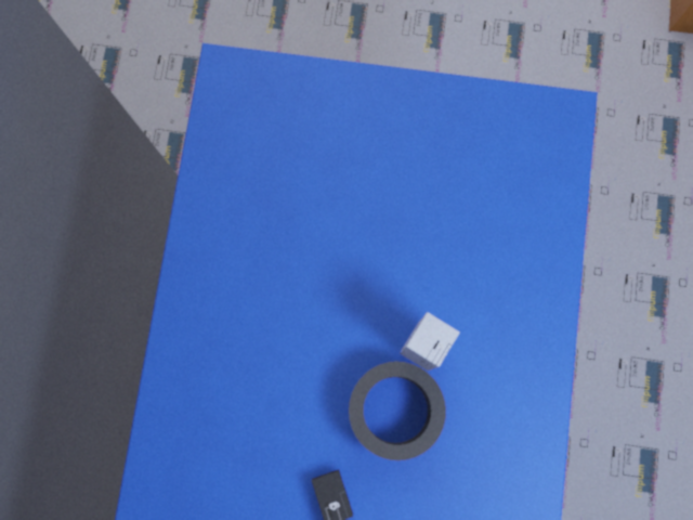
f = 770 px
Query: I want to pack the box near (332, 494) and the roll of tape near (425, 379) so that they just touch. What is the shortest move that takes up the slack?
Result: 4.0 cm
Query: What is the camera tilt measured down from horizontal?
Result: 80 degrees
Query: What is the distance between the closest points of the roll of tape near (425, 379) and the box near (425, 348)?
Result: 0.5 cm
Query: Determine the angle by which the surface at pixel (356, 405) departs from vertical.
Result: 90 degrees
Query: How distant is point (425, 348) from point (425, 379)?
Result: 8.4 cm
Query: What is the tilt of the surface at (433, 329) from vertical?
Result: 90 degrees
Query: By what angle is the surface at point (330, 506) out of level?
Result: 0 degrees
